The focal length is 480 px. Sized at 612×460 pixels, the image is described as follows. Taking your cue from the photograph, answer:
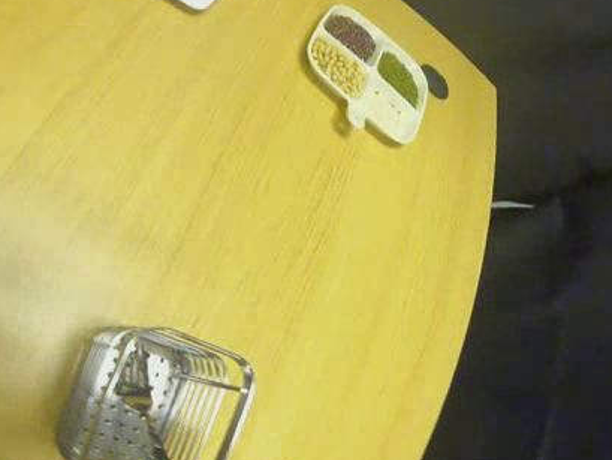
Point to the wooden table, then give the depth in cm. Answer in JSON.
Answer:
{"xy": [78, 144], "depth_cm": 30.7}

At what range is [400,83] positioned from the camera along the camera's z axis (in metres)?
0.52

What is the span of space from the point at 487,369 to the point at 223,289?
40.0 centimetres

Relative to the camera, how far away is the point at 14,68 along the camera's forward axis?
29.3cm

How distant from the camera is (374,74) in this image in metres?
0.50

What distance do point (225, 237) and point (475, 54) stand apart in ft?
1.83

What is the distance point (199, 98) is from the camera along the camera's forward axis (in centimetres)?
37.4

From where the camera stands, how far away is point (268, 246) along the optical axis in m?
0.37

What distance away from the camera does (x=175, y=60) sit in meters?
0.37

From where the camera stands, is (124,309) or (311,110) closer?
(124,309)

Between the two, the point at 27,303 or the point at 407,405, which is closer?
the point at 27,303

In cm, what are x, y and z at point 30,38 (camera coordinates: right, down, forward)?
(-19.8, -18.3, 30.6)

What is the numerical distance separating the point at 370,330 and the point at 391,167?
18.4 centimetres

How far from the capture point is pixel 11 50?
29.5 cm

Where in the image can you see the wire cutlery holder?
[165,414]

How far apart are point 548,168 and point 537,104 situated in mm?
136

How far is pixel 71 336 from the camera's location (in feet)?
0.89

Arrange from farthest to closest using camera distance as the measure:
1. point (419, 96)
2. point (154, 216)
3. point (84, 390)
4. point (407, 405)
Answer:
point (419, 96), point (407, 405), point (154, 216), point (84, 390)

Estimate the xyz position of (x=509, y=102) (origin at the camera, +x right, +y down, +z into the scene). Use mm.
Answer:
(345, -236, 704)
